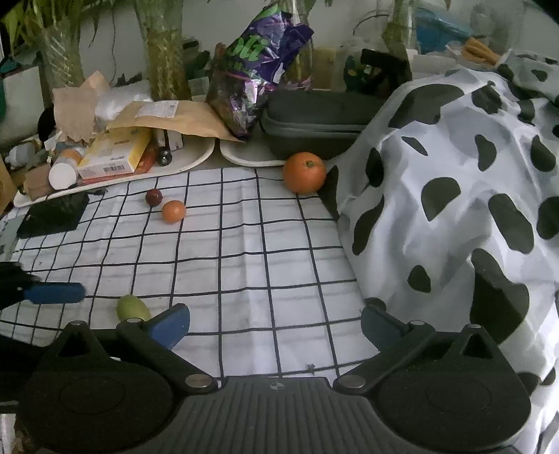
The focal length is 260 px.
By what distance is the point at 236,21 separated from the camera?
596 mm

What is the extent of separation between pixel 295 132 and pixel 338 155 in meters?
0.061

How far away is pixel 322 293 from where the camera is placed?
0.755 feet

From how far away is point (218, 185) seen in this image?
32.1 centimetres

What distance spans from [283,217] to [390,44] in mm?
400

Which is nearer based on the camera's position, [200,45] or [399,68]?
[399,68]

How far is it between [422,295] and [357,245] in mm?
78

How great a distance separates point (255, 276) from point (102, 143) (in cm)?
34.9

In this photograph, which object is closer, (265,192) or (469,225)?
(469,225)

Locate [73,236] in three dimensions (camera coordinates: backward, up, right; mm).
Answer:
(-269, 9, -268)

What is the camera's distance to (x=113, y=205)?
0.992 feet

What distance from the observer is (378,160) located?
24.2 cm

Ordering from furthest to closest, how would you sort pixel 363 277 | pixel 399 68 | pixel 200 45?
pixel 200 45
pixel 399 68
pixel 363 277

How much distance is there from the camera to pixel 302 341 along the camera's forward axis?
0.664ft

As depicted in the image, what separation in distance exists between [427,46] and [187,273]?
0.833 meters

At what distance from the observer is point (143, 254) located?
25.5 cm

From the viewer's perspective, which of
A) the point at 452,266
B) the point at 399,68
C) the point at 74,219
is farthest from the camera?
the point at 399,68

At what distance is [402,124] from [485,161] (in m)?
0.105

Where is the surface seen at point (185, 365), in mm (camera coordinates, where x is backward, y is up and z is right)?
(-62, -33, -25)

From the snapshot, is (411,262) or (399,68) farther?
(399,68)

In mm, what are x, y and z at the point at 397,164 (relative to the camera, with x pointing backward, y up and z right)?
(-221, 75, 114)

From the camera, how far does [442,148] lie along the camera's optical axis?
0.726 ft

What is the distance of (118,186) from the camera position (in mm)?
324
